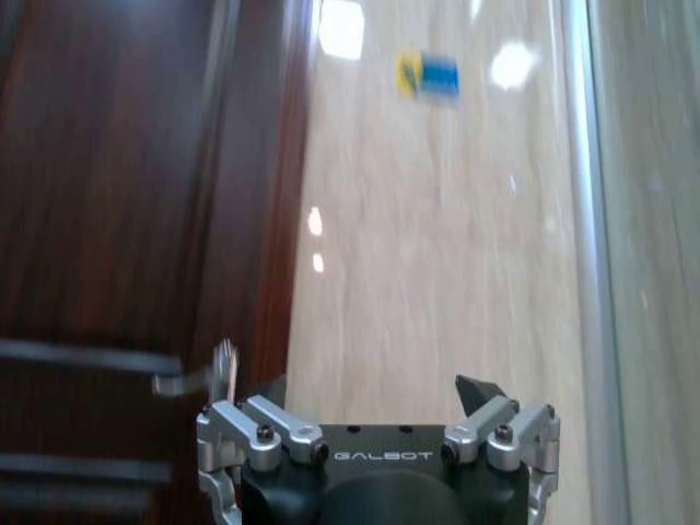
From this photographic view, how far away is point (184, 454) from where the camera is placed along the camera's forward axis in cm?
52.4

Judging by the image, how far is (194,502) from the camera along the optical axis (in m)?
0.531
